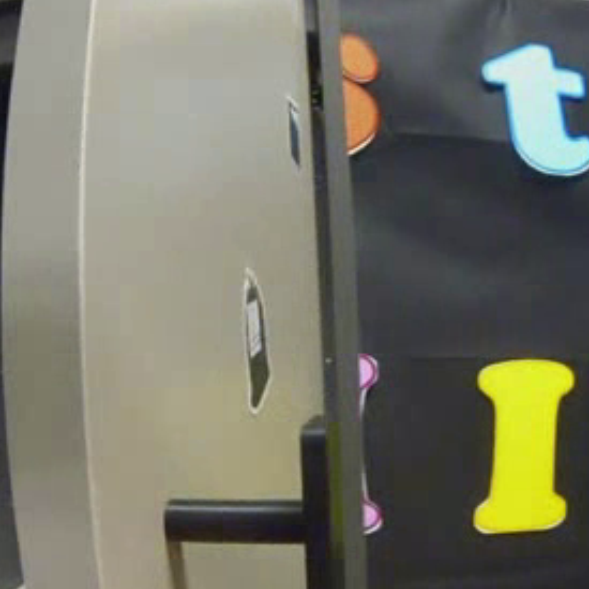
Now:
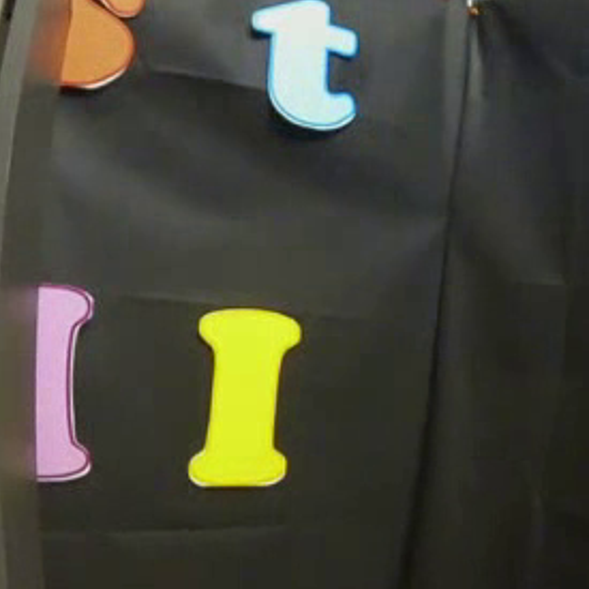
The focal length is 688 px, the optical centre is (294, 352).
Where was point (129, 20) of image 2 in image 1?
[368, 85]
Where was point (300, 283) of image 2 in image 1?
[568, 330]
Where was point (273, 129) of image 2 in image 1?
[522, 180]
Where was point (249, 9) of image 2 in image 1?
[477, 62]
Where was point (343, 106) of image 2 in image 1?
[584, 149]
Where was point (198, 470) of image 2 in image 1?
[483, 518]
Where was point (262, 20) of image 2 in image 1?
[492, 71]
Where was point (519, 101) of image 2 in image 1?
out of view
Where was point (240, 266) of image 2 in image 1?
[511, 318]
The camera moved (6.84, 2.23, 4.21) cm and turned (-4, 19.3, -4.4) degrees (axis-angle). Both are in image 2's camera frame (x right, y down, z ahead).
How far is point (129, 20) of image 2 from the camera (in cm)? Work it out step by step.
Match in image 1: (368, 85)
Lens distortion: too large to triangulate
Depth by eye: about 89.4 cm
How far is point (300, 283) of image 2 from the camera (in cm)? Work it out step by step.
Match in image 1: (568, 330)
Lens distortion: too large to triangulate
Depth by eye: about 104.1 cm
